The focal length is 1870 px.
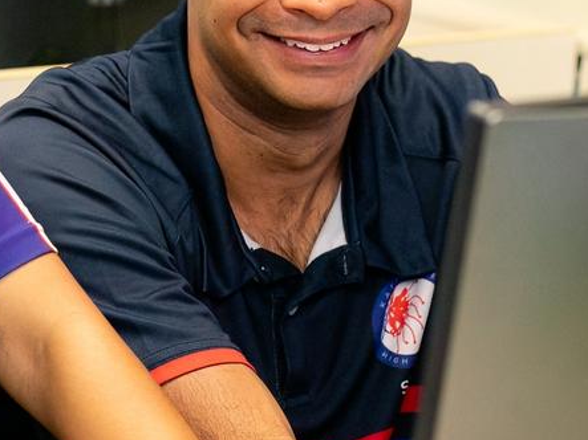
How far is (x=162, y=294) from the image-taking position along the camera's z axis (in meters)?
1.55

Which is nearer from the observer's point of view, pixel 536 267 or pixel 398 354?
pixel 536 267

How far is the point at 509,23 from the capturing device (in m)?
3.03

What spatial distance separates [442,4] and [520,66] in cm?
70

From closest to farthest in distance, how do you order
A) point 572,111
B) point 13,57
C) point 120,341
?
point 572,111, point 120,341, point 13,57

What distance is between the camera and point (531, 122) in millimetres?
865

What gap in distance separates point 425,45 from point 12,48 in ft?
1.91

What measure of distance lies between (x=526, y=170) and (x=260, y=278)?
2.54ft

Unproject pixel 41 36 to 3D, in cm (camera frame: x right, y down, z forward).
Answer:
(-34, -25, 253)

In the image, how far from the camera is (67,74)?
1.71 m

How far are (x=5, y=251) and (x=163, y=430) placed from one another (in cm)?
20

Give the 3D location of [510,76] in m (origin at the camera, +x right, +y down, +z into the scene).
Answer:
(0.28, -0.19, 2.45)

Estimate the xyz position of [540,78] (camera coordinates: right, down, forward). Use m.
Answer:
(0.32, -0.19, 2.48)

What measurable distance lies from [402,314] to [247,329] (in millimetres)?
151

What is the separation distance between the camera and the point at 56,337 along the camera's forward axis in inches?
58.0

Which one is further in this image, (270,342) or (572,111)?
(270,342)

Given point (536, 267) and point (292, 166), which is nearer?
point (536, 267)

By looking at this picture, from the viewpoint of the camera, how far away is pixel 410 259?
5.55ft

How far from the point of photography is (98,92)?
5.50 ft

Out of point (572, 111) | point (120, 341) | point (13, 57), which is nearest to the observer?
point (572, 111)

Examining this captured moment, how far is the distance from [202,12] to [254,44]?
0.21 ft

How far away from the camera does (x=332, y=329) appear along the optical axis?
5.48ft

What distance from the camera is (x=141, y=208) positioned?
62.9 inches
